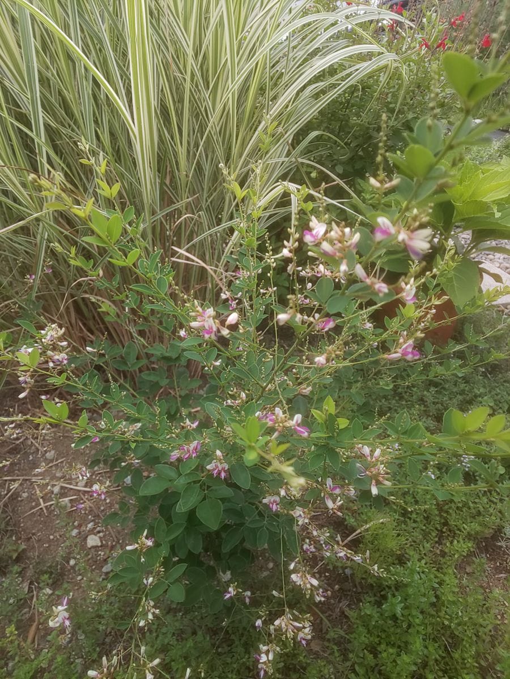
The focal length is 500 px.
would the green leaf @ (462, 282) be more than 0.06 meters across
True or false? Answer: True
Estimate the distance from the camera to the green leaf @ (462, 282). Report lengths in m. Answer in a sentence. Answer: The estimated depth of the green leaf @ (462, 282) from the camera is 1.20 meters.
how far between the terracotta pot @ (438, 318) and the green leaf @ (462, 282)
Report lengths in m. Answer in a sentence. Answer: A straight line from the terracotta pot @ (438, 318) to the green leaf @ (462, 282) would be 0.18 meters long.
